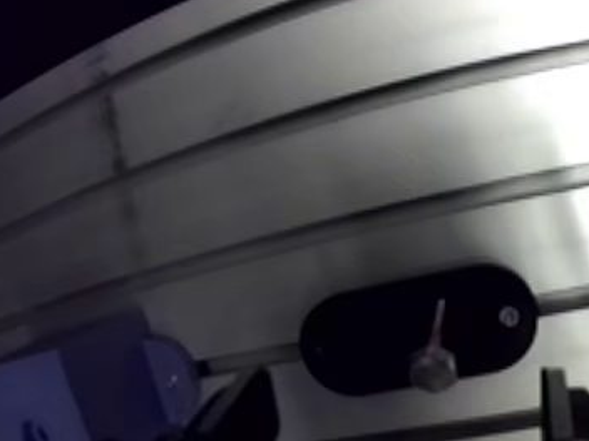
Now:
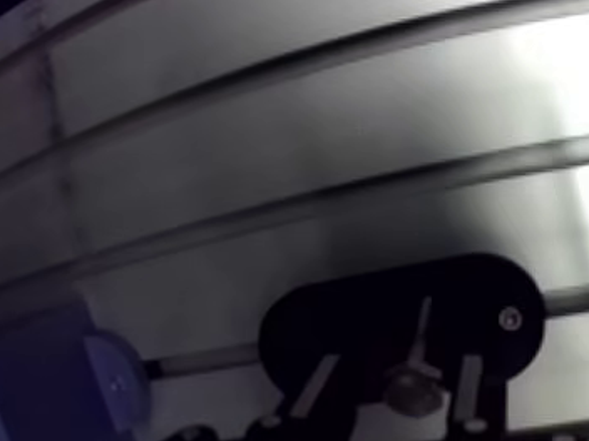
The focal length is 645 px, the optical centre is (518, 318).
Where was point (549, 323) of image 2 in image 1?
[542, 320]
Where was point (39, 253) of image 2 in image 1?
[100, 268]
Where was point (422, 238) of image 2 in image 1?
[440, 252]
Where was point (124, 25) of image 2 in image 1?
[182, 73]
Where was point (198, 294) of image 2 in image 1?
[248, 302]
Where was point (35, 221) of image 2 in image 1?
[97, 240]
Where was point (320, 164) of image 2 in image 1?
[355, 192]
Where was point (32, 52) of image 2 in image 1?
[95, 94]
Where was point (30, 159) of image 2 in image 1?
[93, 186]
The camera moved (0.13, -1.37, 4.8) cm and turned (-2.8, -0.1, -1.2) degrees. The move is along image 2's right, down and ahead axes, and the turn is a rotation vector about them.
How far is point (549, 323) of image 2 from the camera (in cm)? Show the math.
In image 1: (542, 320)
Lens distortion: small
Corrected for the turn = (542, 320) rotated by (2.8, 0.1, 1.2) degrees = (543, 289)
Parallax in y = 289 - 323 = -34 px
Pixels from centre = 289 - 318 = -29 px
Depth = (focal length × move down - pixels from centre × move ahead) / parallax = (645 × (-1.37) - (-29) × 4.8) / (-34) = (-883.65 - (-139.2)) / (-34) = -744.45 / (-34) = 21.9 cm
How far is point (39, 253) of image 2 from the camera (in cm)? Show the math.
In image 1: (100, 268)
Lens distortion: too large to triangulate
Depth by eye ≈ 22.4 cm
